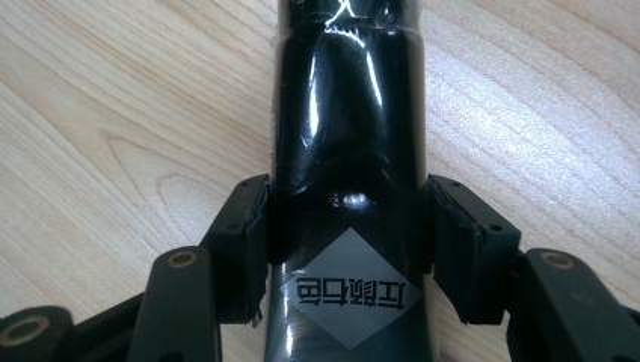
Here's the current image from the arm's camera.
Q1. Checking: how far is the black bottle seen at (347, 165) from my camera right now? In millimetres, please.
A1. 78 mm.

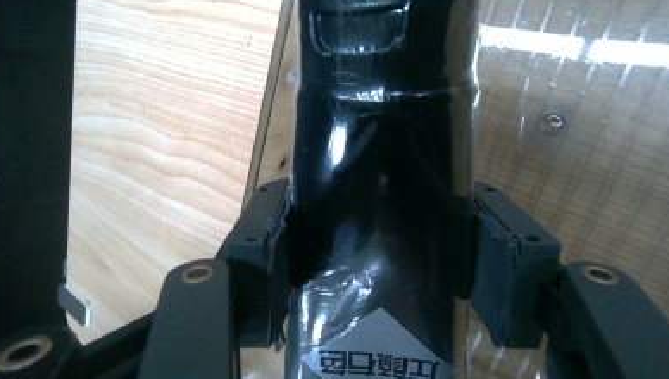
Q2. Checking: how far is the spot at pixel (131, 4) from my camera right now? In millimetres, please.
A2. 253 mm.

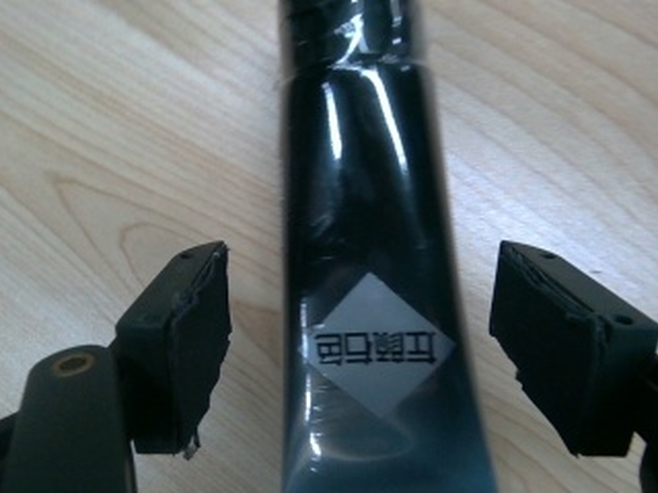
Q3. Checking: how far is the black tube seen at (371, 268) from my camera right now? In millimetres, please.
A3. 107 mm.

